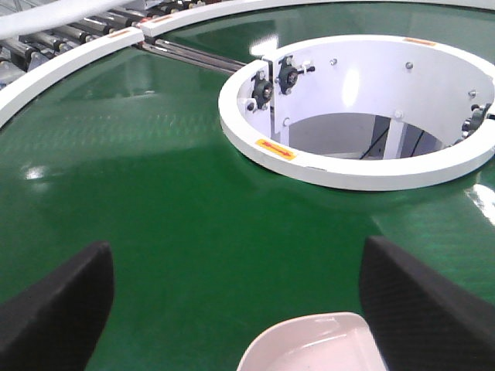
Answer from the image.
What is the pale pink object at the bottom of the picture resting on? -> A green surface
Lining up with the pale pinkish-beige plastic dustpan @ column 309, row 345 — what's the left/right and up/down move for the gripper? No need to be exact. Write numbers in words. -> eight centimetres right; twenty-six centimetres down
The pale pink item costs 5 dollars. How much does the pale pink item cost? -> 5 dollars
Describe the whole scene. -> A dark green surface fills most of the view, with a large white ring at the upper right that has black knob-like parts inside it and an orange mark on its rim. A curved white edge runs across the upper left, and part of a pale pink object shows at the bottom. Dark, blurred gripper fingers reach in from the lower left and lower right.
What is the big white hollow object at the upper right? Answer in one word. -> Ring
Forward gap along the gripper's pointing direction between gripper tips and the pale pinkish-beige plastic dustpan @ column 309, row 345? No need to be exact. Write numbers in words. -> twenty-two centimetres
